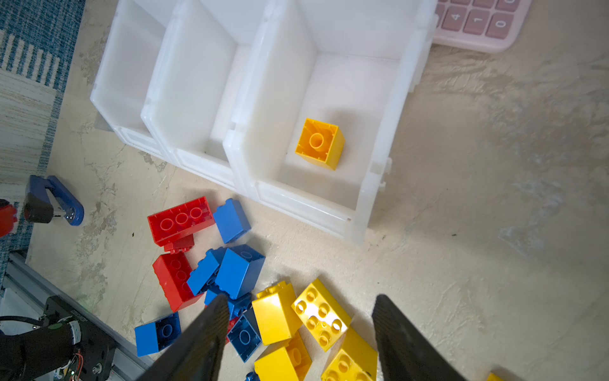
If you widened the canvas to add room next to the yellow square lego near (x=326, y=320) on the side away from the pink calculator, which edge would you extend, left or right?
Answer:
Left.
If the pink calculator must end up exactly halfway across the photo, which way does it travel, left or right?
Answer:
Left.
